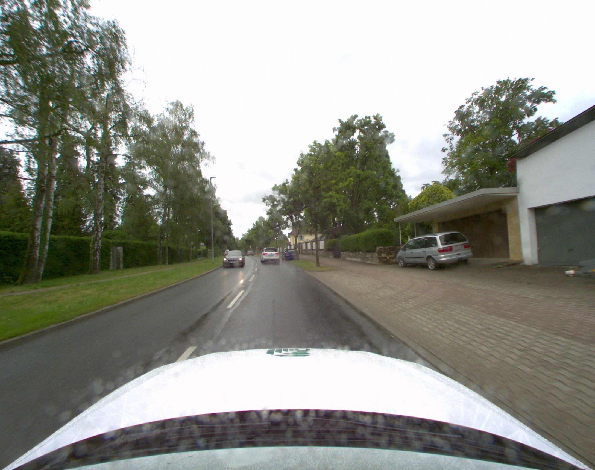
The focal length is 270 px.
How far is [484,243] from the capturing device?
45.1ft

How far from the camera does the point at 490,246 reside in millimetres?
13400

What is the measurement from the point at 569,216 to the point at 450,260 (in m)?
4.15

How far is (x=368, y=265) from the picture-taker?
17544mm

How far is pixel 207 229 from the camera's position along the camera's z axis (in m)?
49.2

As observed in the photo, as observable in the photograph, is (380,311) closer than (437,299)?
Yes

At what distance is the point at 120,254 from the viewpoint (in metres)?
23.2

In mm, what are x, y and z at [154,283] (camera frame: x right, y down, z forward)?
(-6067, 2050, 10860)

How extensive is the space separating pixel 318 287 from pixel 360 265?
8438 mm

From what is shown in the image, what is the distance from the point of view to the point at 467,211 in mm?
14464

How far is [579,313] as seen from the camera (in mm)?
4787

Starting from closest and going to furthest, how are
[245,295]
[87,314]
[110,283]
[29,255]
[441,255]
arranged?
1. [87,314]
2. [245,295]
3. [110,283]
4. [441,255]
5. [29,255]

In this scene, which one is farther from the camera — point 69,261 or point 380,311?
point 69,261

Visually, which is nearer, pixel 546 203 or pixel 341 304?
pixel 341 304

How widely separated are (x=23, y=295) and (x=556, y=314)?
42.4 feet

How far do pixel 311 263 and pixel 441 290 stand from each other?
15434 mm

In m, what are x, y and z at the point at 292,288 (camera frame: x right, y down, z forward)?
(-0.20, 2.01, 10.01)

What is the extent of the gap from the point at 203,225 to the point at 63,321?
38337 mm

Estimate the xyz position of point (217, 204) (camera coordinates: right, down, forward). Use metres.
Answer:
(-13.16, -4.92, 43.14)

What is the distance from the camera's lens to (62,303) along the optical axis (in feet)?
21.6

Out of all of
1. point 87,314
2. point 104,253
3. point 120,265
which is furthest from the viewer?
point 120,265

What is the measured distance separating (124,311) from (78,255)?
15419 millimetres

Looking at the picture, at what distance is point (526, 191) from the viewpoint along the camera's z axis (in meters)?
11.3
